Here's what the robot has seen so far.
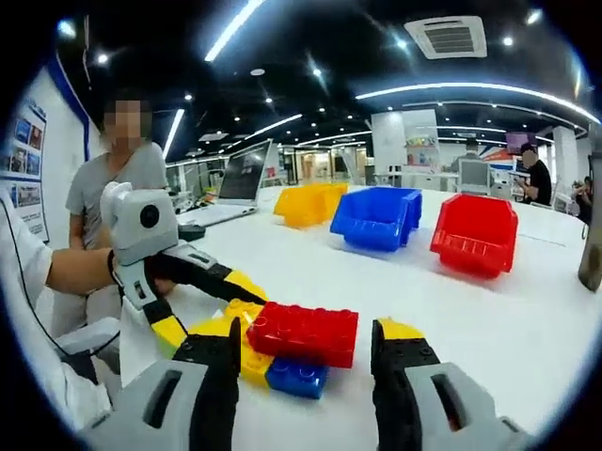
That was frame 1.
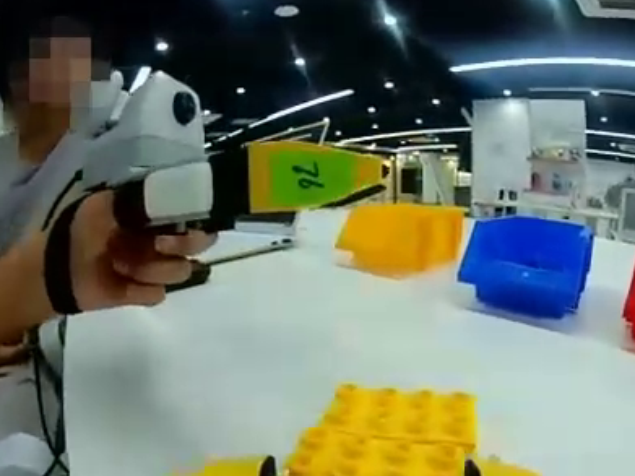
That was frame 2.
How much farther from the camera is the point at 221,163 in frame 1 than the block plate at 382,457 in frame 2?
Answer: 196.4 inches
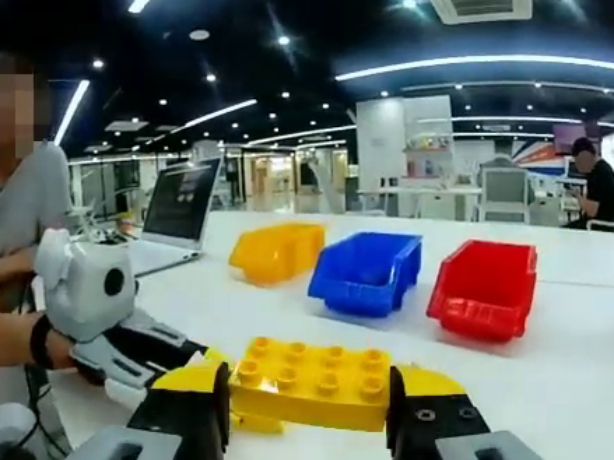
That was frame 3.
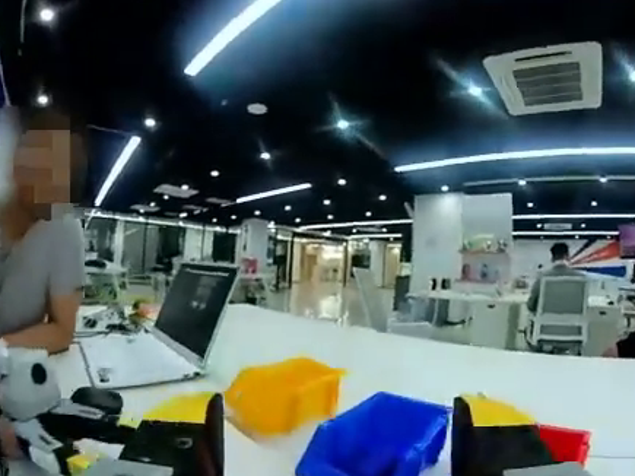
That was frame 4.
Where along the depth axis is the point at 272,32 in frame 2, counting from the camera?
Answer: 128.4 inches
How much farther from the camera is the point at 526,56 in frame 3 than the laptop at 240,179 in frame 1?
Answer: 70.6 inches
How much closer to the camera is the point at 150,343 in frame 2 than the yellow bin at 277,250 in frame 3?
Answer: 9.4 inches
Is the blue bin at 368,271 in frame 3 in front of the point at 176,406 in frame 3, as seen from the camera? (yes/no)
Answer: no
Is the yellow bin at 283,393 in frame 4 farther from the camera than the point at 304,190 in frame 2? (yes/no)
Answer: yes
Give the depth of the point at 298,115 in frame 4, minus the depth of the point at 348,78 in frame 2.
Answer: -44.8 inches
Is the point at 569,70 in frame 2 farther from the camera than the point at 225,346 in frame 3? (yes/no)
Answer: yes
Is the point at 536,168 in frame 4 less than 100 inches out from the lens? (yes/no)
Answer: no
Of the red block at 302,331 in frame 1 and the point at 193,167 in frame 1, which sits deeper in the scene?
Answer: the point at 193,167 in frame 1
